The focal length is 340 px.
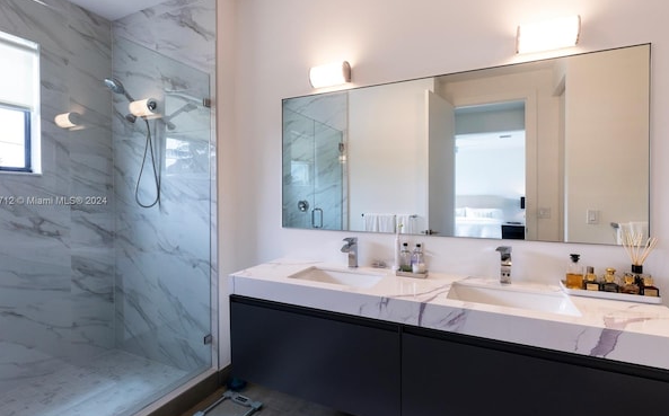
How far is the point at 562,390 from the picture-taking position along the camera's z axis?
1.13 metres

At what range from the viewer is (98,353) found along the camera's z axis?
2.27 meters

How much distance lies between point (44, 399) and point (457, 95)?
9.26ft

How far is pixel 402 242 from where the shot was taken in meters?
1.86

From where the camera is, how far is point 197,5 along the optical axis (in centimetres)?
217

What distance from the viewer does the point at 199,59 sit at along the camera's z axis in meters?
2.20

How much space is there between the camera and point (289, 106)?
2163 mm

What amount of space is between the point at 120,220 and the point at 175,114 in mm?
857

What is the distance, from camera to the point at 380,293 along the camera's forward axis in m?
1.43

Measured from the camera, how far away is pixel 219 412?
6.25 feet

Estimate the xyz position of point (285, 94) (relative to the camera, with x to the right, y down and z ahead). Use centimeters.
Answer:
(-32, -74, 216)

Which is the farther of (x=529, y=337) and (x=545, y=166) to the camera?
(x=545, y=166)

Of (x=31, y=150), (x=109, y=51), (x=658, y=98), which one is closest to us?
(x=658, y=98)

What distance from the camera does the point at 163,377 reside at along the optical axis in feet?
6.99

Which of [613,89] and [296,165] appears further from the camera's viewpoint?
[296,165]

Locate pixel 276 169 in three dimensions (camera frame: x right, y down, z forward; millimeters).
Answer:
(-383, -256, 2222)

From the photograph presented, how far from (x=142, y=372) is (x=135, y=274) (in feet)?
2.17

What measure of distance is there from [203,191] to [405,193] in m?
1.30

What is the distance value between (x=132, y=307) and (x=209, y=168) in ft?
3.92

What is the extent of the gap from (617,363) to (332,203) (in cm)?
142

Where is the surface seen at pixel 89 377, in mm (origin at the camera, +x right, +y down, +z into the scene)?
(-1545, 1066, 2100)

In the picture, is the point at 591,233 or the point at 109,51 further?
the point at 109,51

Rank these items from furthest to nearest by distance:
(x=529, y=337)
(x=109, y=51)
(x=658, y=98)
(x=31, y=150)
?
(x=109, y=51) → (x=31, y=150) → (x=658, y=98) → (x=529, y=337)
